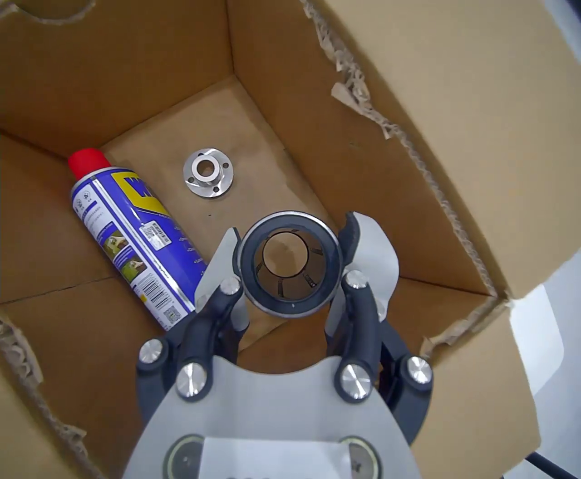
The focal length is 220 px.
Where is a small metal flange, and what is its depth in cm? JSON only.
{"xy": [207, 176], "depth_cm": 25.1}
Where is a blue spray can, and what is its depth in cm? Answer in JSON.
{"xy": [130, 236], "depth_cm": 17.6}
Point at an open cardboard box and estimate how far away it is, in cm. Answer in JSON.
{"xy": [409, 113], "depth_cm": 10.7}
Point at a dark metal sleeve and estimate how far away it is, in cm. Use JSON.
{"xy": [291, 264], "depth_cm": 25.2}
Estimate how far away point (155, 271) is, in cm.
17.6
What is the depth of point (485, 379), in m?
0.107
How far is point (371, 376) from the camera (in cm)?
5.6
